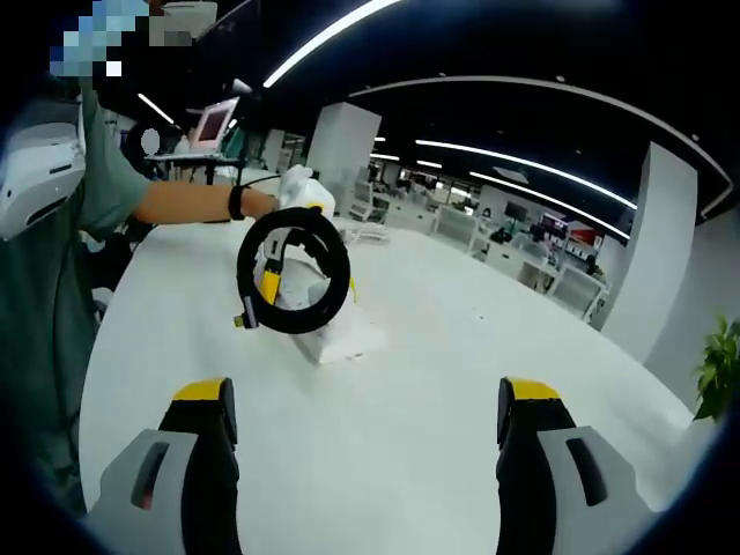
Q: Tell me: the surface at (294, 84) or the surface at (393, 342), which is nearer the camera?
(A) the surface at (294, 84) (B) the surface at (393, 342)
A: B
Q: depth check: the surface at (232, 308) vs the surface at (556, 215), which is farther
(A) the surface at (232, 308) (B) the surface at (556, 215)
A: B
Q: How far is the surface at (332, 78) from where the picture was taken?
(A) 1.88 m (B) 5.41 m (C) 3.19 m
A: C
